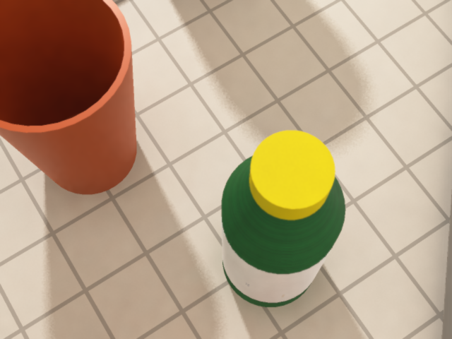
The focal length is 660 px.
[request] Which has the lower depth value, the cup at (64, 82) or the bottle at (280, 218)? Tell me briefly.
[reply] That would be the bottle.
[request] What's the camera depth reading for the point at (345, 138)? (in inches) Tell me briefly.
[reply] Estimated at 15.3 inches.
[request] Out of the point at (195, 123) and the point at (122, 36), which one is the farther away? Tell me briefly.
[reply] I think the point at (195, 123).
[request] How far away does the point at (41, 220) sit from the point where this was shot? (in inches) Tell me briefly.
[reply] About 14.6 inches.
